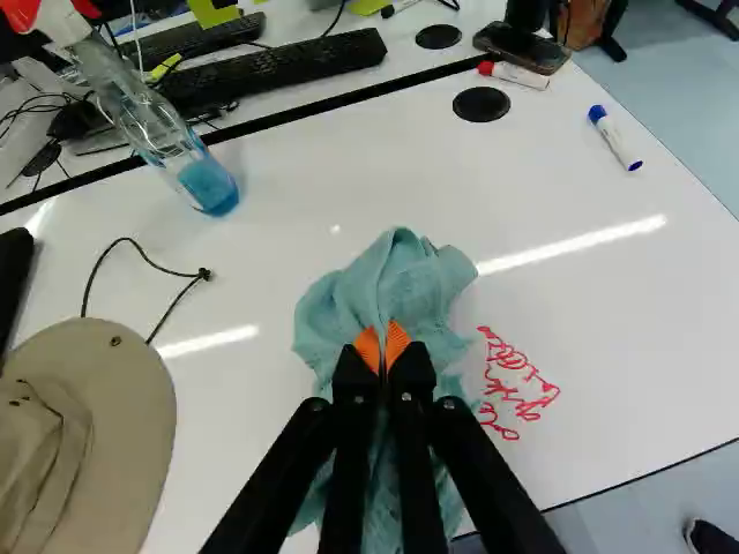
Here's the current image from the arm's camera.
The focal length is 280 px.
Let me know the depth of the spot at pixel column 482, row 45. 49.0 cm
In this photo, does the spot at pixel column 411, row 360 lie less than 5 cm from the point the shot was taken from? no
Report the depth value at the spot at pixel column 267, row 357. 30.5 cm
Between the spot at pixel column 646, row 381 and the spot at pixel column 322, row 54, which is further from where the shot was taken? the spot at pixel column 322, row 54
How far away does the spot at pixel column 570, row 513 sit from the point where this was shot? 80.6 cm
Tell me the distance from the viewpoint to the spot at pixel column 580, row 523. 79.3 cm
